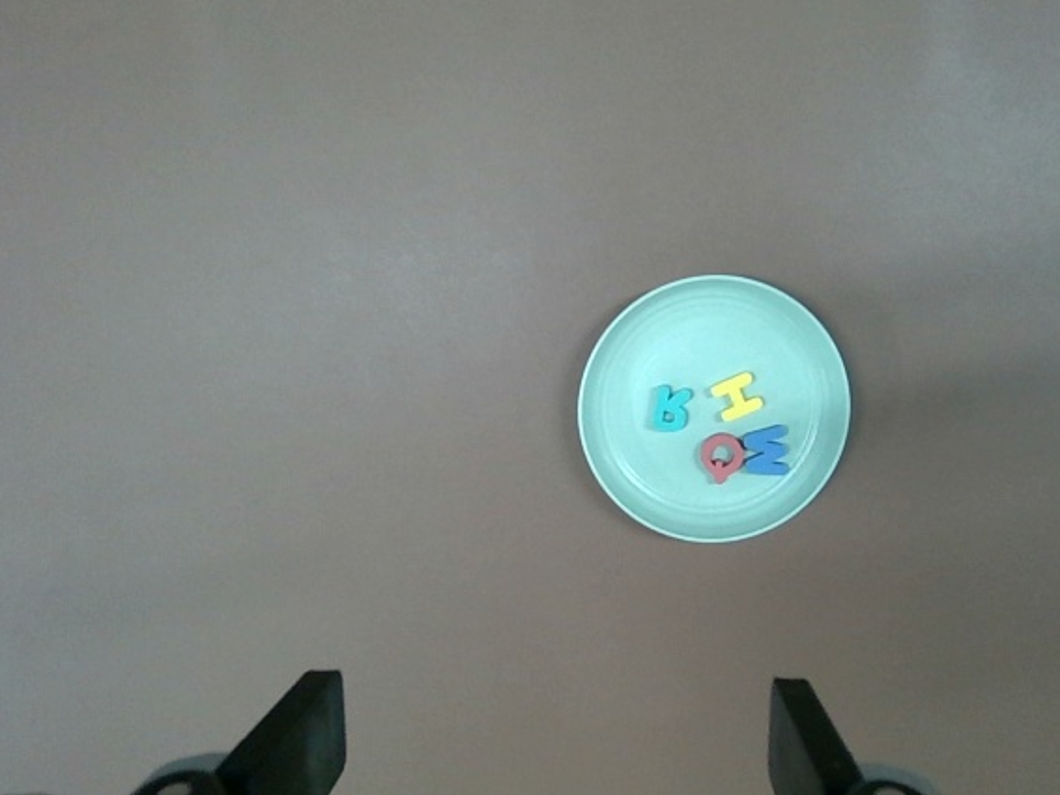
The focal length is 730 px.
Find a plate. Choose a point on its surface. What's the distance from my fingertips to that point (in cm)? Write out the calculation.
Where the fingertips would meet: at (558, 714), depth ≈ 16.4 cm
Plate: at (716, 395), depth ≈ 55.1 cm
Ahead = object depth - fingertip depth = 55.1 - 16.4 = 38.7 cm
Right of the fingertips ≈ 9.6 cm
Down from the fingertips ≈ -9.6 cm
Distance = √(ahead² + right² + down²) = √(38.7² + 9.6² + (-9.6)²) = 41.0 cm
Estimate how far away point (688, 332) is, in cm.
54.7
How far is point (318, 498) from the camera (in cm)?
58.8
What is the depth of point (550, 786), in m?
0.632
